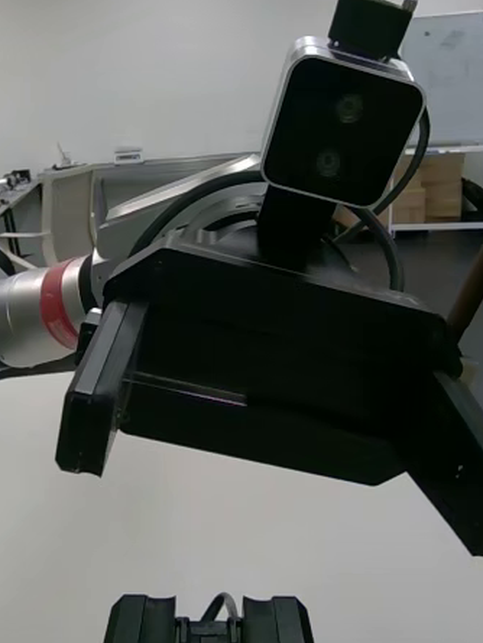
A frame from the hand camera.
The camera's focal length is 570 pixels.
| farthest of pixel <65, 246> and pixel <113, 525> | pixel <65, 246> |
| pixel <473, 419> depth from viewpoint (mm) | 161 |
| pixel <126, 374> distance from lens (mm) | 139 |
| camera range to pixel <434, 87> (mm) | 4291 |
| depth order pixel <206, 233> vs pixel <466, 168> - farther | pixel <466, 168> |
| distance pixel <466, 168> to pixel <473, 419> (mm) | 5688 |
| pixel <65, 246> / pixel <206, 233> distance (mm) | 2866 |
